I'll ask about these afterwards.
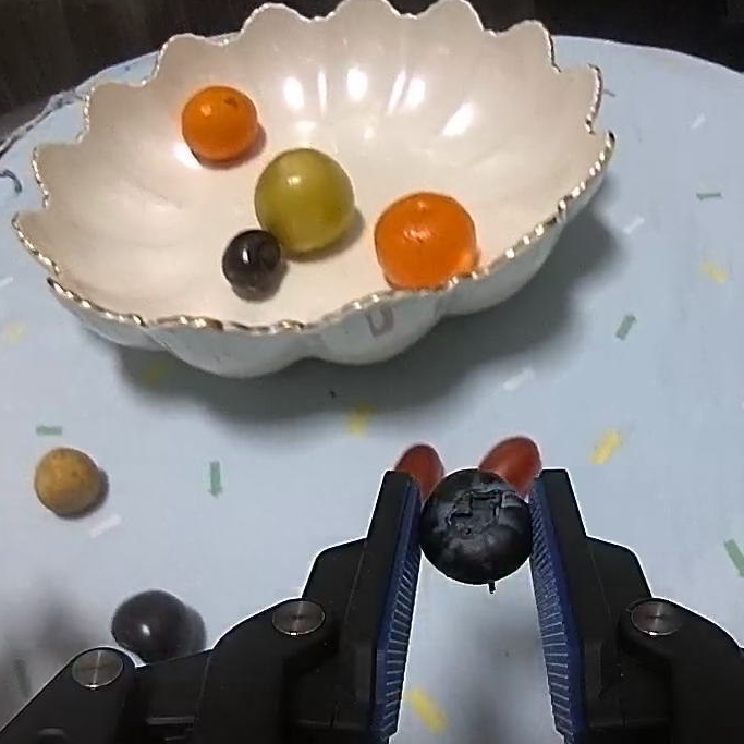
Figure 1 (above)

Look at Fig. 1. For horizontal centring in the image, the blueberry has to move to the right.
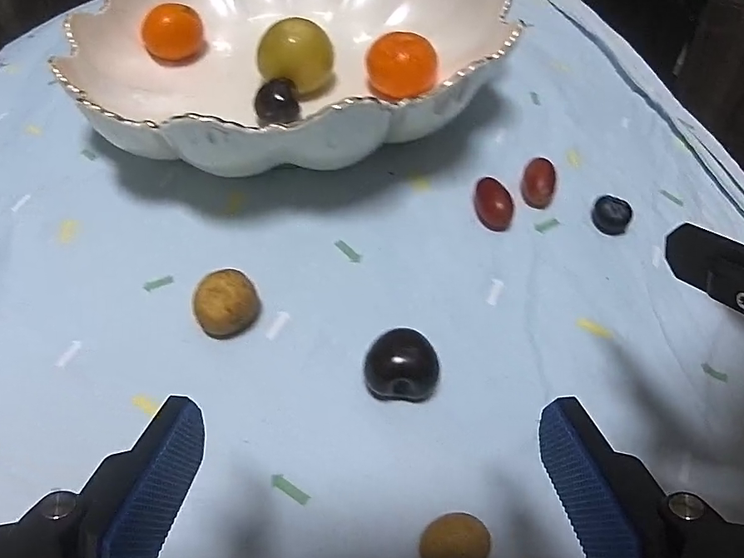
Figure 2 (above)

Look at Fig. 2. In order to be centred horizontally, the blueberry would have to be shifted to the left.
